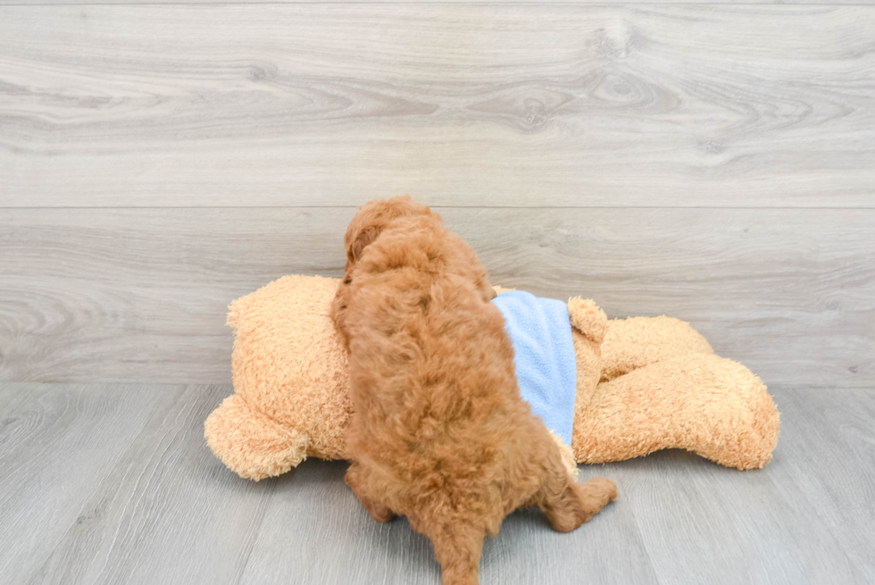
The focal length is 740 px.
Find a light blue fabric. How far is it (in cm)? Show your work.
Pixel: (542, 356)
Edges: (524, 292), (567, 444)
Size in pixels = √((567 − 524)² + (444 − 292)²) = 158 px
Physical size ≈ 16.9 cm
Distance from the camera = focal length × physical size / size in pixels = 740 × 16.9 / 158 = 79.2 cm
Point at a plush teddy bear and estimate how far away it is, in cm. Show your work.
Pixel: (606, 405)
Edges: (236, 378), (771, 405)
Size in pixels = √((771 − 236)² + (405 − 378)²) = 536 px
Physical size ≈ 60.2 cm
Distance from the camera = focal length × physical size / size in pixels = 740 × 60.2 / 536 = 83.1 cm
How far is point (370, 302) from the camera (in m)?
0.702
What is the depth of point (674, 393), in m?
0.841
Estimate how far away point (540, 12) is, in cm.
86.7
